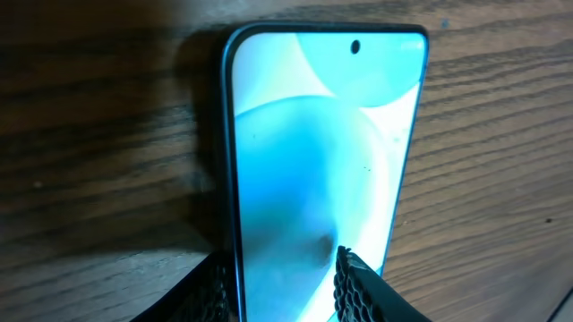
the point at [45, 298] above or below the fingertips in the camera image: below
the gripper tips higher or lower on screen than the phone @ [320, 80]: lower
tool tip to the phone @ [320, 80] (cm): 5.9
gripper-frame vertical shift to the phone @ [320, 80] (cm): 5.8 up
